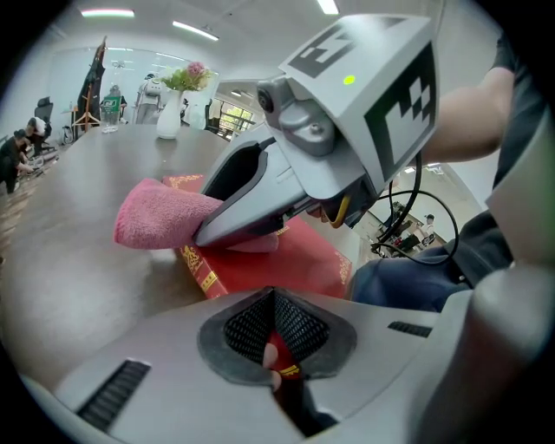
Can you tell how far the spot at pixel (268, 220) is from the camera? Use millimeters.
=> 97 millimeters
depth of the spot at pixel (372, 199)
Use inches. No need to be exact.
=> 4 inches
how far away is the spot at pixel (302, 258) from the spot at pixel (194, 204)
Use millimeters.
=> 132 millimeters
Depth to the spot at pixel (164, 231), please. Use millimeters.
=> 91 millimeters
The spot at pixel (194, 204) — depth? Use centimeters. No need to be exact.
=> 11 centimeters
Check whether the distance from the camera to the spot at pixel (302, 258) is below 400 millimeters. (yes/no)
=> yes
